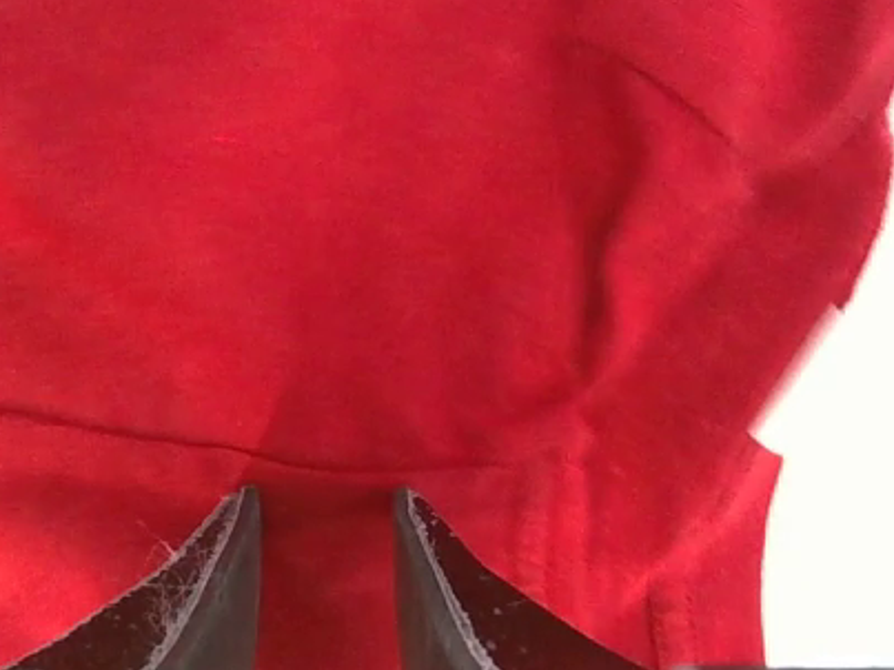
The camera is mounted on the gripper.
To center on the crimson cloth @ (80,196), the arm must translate left.
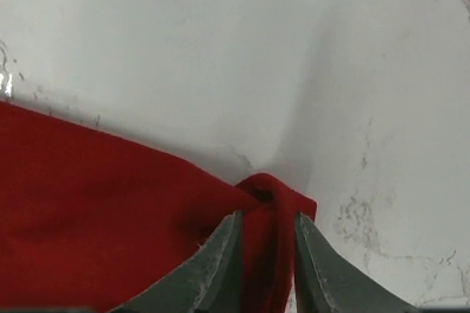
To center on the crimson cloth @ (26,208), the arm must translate left.
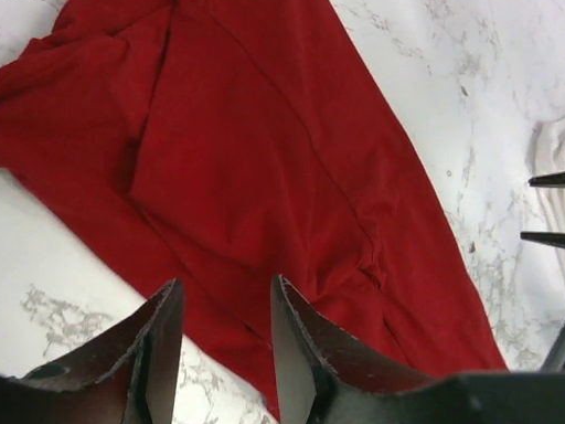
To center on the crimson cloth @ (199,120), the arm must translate left.
